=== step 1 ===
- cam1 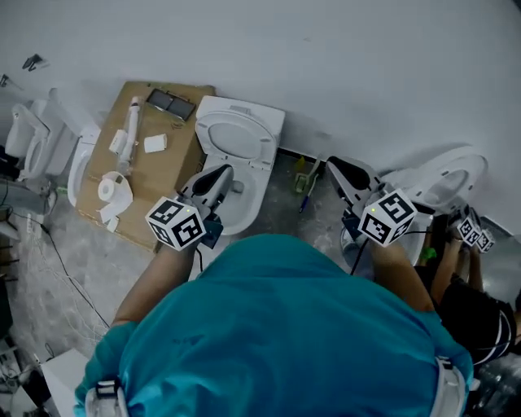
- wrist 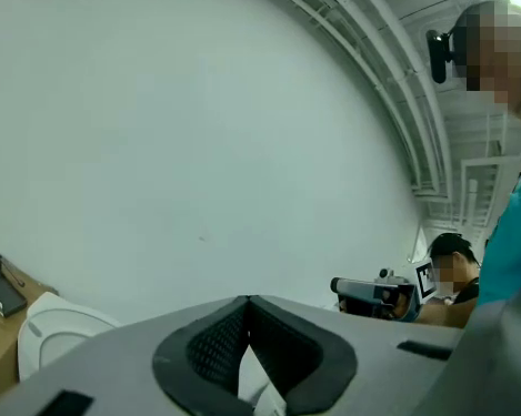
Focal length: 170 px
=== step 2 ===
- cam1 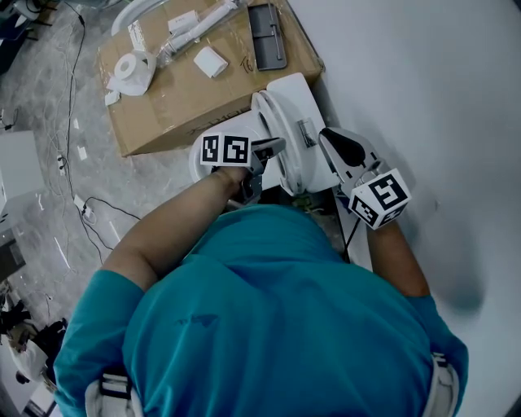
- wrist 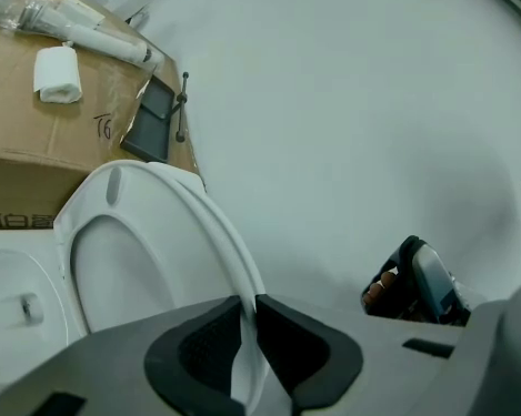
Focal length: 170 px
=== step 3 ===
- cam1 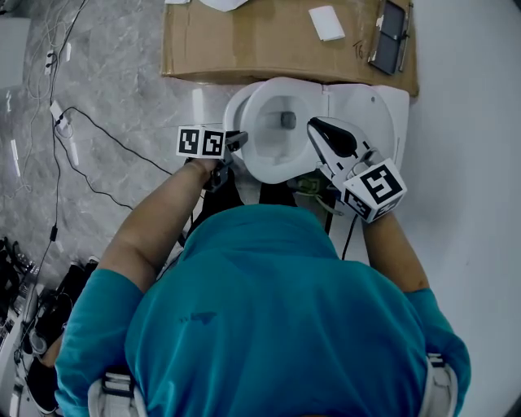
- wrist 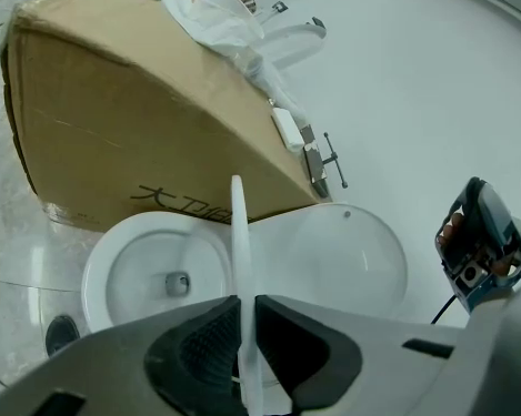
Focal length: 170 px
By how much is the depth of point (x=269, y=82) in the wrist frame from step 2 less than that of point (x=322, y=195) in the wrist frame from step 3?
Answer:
14.3 cm
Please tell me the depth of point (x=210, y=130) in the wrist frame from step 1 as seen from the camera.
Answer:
roughly 55.5 cm
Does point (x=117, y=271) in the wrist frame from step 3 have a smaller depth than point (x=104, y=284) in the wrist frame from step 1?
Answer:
yes
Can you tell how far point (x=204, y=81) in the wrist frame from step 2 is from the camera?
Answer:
roughly 46.0 cm
